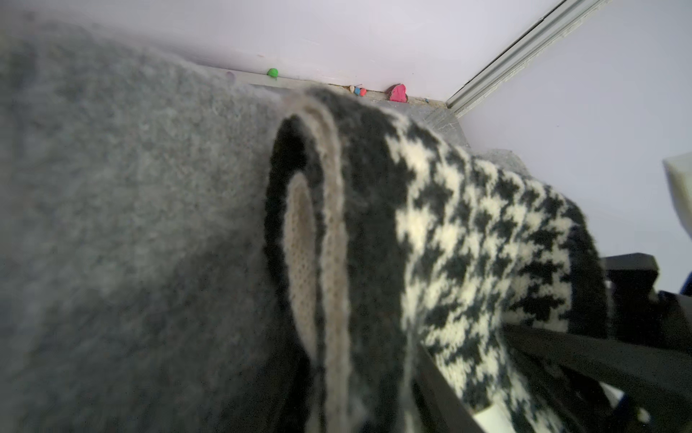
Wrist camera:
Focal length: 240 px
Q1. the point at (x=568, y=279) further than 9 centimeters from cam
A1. Yep.

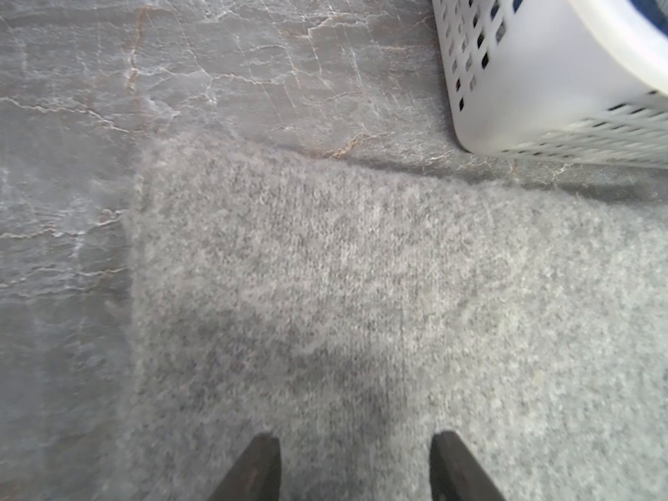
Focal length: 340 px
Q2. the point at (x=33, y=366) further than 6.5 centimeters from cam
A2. Yep.

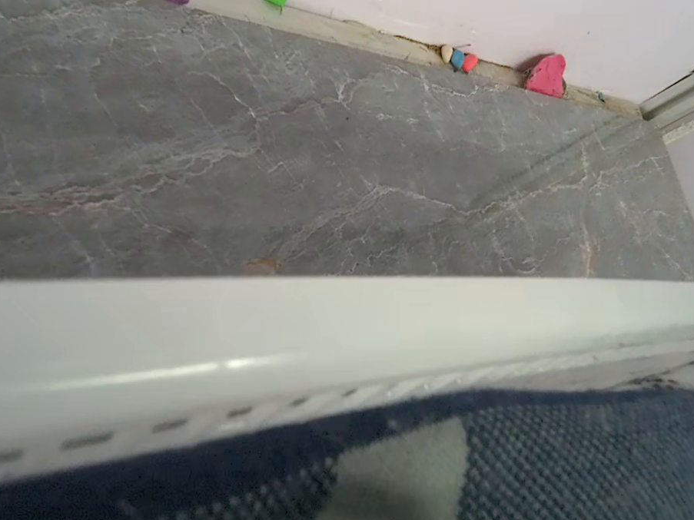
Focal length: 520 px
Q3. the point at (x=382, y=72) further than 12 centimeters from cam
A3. Yep.

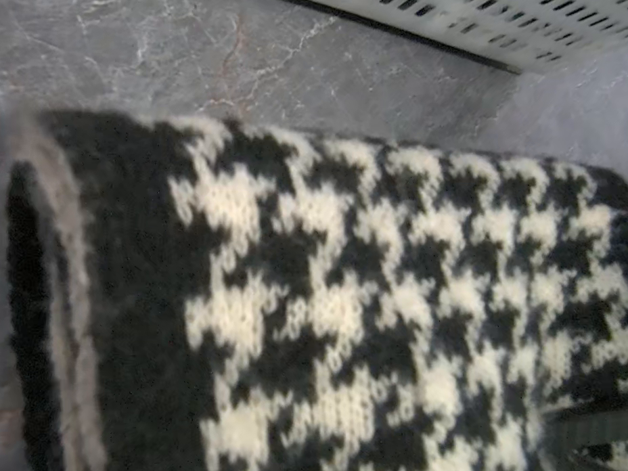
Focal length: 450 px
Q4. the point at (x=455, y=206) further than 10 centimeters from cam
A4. Yep.

